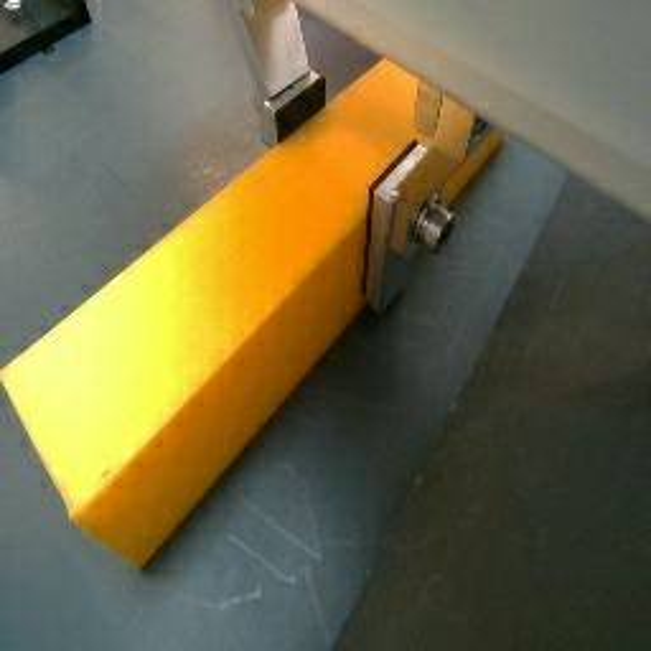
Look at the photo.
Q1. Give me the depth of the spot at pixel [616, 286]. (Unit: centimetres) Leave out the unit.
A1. 10

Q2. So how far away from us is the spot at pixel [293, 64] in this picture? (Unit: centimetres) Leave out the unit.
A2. 13

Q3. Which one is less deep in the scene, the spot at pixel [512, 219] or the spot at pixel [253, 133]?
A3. spot at pixel [512, 219]

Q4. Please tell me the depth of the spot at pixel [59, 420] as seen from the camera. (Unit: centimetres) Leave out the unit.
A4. 9

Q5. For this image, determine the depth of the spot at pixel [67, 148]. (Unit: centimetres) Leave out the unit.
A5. 19

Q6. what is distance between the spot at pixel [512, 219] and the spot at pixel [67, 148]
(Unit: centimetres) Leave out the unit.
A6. 21

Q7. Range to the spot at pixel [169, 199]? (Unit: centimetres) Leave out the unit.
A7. 17

